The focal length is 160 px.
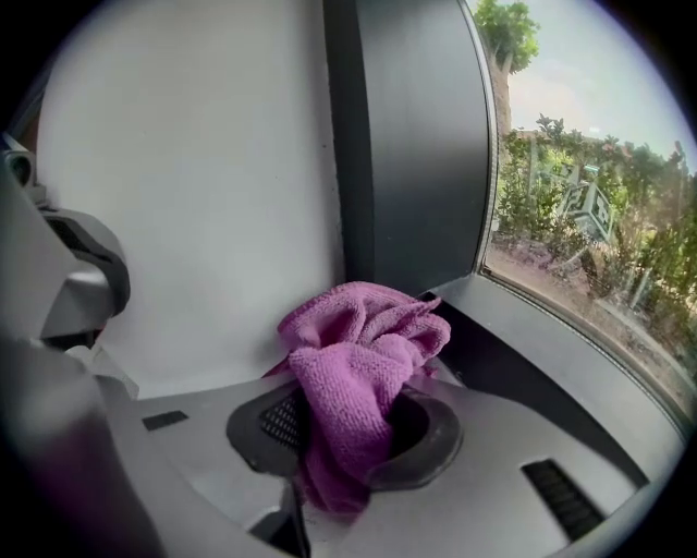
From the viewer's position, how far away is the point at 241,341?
119mm

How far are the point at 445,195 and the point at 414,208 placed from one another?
2.9cm

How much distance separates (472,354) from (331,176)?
0.492 ft

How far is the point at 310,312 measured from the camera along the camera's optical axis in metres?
0.086

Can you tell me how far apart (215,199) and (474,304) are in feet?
0.597

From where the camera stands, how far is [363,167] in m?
0.069

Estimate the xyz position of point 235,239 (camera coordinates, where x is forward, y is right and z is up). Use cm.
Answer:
(9.0, -7.2, 2.7)

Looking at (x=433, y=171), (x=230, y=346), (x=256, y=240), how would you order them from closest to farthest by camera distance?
(x=433, y=171) → (x=256, y=240) → (x=230, y=346)

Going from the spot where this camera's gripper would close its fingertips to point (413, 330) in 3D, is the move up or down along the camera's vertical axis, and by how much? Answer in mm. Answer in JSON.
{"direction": "up", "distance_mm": 24}

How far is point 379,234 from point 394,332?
58mm

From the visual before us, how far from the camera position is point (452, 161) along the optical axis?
0.077 m

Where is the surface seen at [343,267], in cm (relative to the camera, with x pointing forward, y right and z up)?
(12.9, -0.4, 1.2)

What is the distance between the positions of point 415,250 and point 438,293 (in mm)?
43

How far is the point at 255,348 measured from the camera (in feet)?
0.418

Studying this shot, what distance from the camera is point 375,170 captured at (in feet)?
0.211

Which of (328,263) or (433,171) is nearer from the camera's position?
(433,171)

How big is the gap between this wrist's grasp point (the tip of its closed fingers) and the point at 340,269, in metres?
0.067

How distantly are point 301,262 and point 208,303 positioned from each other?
75 millimetres

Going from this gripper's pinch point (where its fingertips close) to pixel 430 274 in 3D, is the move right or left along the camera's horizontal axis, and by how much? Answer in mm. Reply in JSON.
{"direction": "right", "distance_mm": 65}

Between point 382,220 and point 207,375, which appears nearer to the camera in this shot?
point 382,220

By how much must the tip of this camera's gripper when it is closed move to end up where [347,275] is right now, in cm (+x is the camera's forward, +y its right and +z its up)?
(2.0, 0.6, 5.9)

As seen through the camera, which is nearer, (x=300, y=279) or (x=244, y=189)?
(x=244, y=189)

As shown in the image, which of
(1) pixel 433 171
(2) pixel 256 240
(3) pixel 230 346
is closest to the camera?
(1) pixel 433 171

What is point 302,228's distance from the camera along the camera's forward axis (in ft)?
0.343

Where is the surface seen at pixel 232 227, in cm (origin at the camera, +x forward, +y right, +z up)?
(8.6, -7.2, 3.4)

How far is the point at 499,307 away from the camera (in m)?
0.094

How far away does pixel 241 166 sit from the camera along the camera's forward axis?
0.073 m
